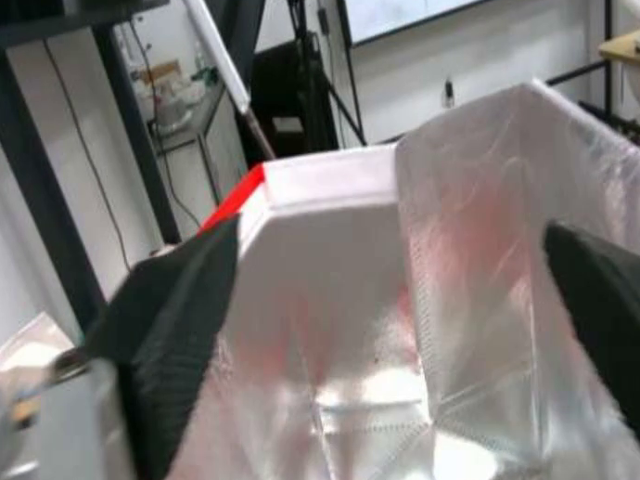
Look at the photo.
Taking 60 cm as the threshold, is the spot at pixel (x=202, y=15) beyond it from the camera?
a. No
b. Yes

b

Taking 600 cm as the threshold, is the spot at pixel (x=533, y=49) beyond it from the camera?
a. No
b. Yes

a

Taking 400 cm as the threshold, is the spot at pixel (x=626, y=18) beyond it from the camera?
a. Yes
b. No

b

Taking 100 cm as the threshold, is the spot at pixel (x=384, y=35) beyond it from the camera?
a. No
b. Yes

b

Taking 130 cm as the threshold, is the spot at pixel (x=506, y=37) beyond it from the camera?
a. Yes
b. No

a

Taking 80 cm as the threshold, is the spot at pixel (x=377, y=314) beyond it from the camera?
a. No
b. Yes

a

